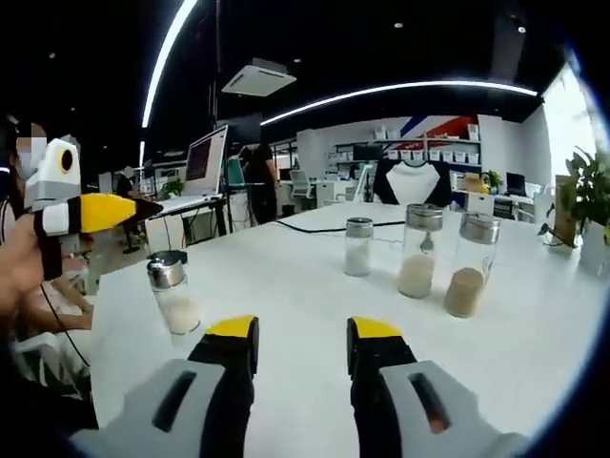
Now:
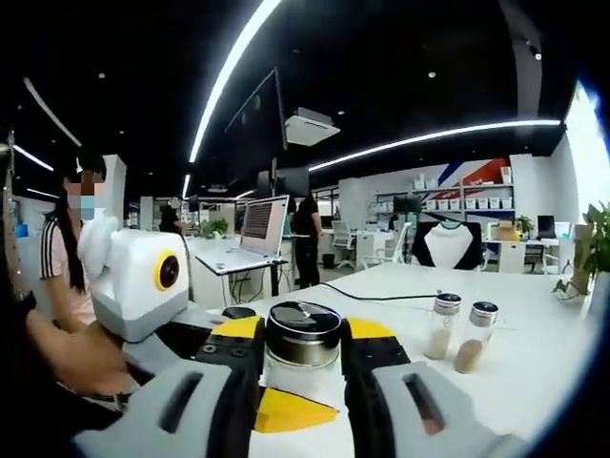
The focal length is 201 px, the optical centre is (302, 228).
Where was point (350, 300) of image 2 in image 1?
[300, 234]
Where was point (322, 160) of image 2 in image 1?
[278, 111]
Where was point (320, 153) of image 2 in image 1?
[276, 103]
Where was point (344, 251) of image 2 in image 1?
[304, 200]
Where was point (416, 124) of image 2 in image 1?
[379, 75]
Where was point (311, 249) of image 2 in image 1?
[267, 197]
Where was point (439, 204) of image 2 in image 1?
[402, 154]
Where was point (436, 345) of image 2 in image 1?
[414, 278]
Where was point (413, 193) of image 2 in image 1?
[374, 142]
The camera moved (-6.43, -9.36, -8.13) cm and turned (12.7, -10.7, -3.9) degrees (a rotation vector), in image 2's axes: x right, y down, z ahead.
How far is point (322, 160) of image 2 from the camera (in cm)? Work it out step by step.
Same point in image 1: (278, 111)
Lens distortion: too large to triangulate
Estimated depth: about 492.1 cm
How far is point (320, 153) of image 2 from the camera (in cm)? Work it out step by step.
Same point in image 1: (276, 103)
Lens distortion: too large to triangulate
Estimated depth: about 470.3 cm
